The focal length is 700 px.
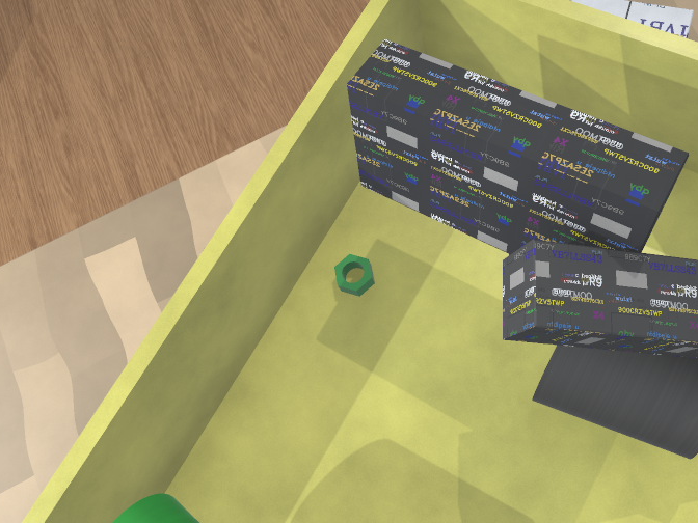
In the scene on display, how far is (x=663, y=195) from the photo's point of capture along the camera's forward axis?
1.058ft

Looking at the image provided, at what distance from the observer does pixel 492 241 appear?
1.372 feet

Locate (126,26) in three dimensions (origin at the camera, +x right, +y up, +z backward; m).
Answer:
(-0.475, 0.502, -1.507)

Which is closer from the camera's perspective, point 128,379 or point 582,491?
point 128,379

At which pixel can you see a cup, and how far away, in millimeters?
[640, 394], 382 millimeters

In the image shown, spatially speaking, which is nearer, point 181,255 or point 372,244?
point 372,244

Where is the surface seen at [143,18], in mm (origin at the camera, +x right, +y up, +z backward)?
(-437, 520, -1505)

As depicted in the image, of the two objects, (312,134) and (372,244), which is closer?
(312,134)

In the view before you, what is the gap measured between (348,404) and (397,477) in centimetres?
6.0

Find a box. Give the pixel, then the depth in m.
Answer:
(665,305), 0.342 m

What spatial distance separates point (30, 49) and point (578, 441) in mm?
1493

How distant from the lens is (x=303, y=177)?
465 millimetres

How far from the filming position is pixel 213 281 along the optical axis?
0.42 metres

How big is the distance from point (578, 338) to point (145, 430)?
0.26m

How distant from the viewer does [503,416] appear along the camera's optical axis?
46.5 cm

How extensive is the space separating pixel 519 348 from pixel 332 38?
104.7cm

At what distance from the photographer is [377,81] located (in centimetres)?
37.9

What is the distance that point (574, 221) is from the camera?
0.36 meters

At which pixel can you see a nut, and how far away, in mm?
(350, 265), 517 mm

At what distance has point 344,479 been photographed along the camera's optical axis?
47.2cm
